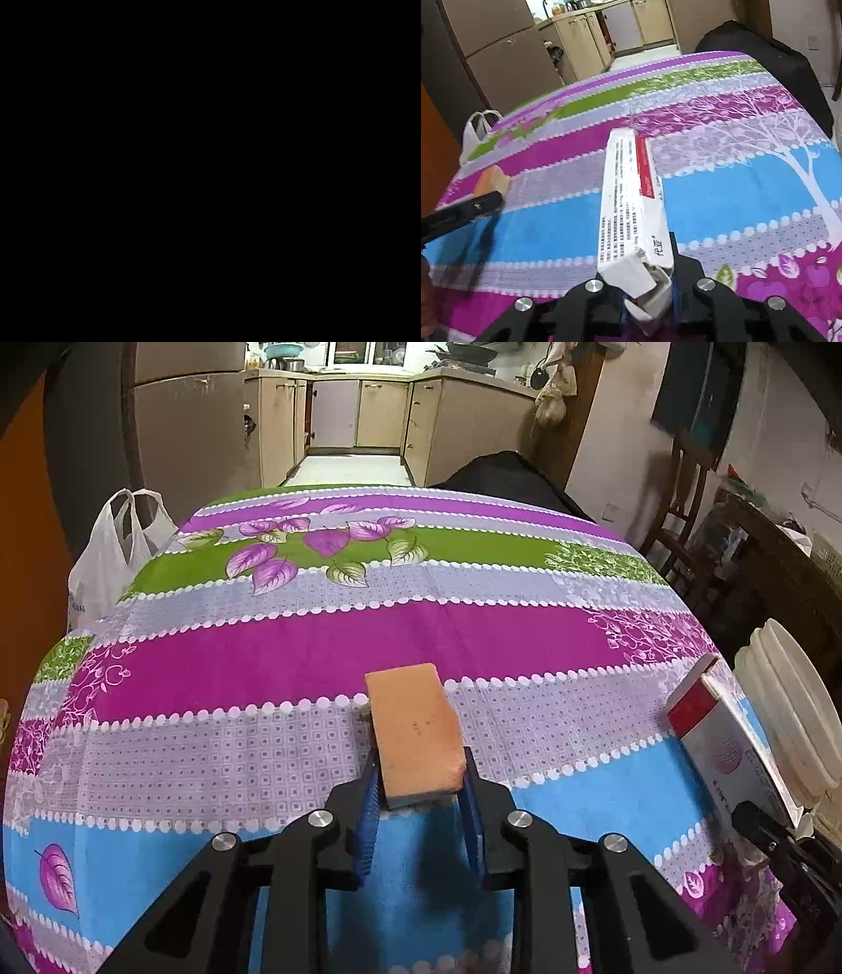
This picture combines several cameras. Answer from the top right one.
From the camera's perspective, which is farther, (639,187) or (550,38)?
(550,38)

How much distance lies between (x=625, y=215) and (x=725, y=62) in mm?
350

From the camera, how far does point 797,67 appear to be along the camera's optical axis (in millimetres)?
815

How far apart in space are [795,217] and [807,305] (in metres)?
0.06

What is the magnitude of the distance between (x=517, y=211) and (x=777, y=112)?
0.29 meters

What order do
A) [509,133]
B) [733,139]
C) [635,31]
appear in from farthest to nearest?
[635,31]
[509,133]
[733,139]

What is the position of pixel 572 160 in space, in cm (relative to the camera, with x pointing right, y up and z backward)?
(-6.5, 1.3, -24.9)

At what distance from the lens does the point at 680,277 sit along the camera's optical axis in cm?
8.4

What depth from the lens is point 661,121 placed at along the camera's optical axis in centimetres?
24.7

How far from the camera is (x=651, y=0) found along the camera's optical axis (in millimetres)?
2382

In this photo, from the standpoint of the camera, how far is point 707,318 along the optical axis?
63 mm

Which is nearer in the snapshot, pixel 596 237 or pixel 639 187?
pixel 639 187

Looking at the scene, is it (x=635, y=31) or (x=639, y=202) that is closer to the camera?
(x=639, y=202)

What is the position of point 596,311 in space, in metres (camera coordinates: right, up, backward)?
(-0.014, -0.050, -0.070)

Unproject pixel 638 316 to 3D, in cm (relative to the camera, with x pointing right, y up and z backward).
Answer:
(0.2, -6.0, -8.1)

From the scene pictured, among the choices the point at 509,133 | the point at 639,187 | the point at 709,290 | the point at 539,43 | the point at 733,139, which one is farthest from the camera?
the point at 539,43

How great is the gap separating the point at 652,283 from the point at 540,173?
0.693 feet

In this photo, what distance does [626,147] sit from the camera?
0.500ft

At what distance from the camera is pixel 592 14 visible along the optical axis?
7.084ft

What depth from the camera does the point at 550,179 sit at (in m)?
0.24

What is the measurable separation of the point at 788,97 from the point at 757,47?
1053 millimetres

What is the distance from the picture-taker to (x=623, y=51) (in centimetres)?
293.4

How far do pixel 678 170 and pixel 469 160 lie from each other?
1.472 ft
